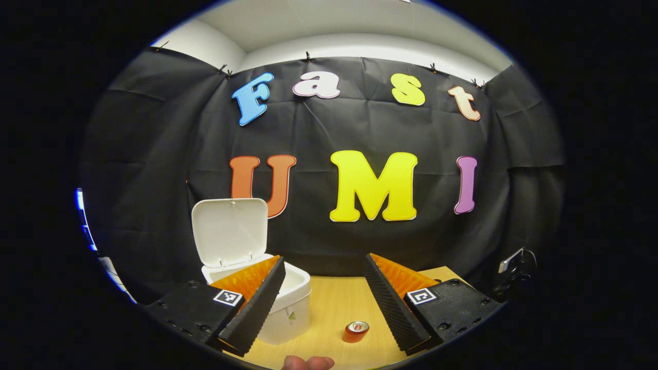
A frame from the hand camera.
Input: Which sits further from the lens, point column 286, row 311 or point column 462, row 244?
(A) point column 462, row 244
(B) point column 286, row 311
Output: (A)
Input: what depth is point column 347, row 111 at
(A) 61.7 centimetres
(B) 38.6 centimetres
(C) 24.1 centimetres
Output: (A)
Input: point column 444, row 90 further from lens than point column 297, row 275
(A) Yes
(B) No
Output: (A)
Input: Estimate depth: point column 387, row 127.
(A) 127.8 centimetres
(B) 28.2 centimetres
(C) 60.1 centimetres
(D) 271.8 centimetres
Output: (C)
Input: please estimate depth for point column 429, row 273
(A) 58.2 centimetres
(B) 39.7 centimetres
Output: (A)
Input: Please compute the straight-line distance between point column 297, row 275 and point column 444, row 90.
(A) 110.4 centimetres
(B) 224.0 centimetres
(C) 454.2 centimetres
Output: (A)
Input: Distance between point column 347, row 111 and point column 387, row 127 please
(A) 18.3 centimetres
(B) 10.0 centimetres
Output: (A)
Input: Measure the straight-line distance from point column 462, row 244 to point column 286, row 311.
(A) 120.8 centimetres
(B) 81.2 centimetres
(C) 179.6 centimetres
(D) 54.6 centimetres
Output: (B)
